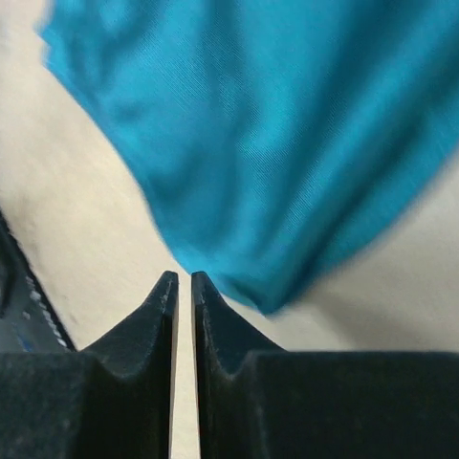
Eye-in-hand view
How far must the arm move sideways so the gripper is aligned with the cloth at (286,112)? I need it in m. 0.035 meters right, approximately.
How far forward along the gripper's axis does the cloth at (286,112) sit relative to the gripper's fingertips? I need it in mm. 38 millimeters forward.
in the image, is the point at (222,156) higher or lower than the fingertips The point at (222,156) is higher in the image.
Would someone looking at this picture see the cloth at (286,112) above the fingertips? Yes.
